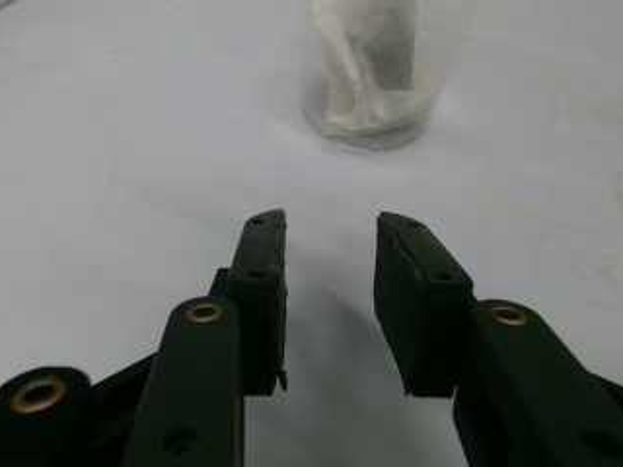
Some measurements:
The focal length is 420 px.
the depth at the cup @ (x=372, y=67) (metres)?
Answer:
Roughly 0.141 metres
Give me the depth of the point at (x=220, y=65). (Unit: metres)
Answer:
Roughly 0.178 metres
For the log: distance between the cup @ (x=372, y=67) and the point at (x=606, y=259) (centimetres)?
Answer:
Roughly 9.5 centimetres
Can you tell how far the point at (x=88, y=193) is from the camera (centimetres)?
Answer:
Roughly 13.7 centimetres
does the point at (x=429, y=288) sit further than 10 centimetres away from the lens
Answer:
Nope
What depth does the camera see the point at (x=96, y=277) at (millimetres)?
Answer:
Roughly 120 millimetres
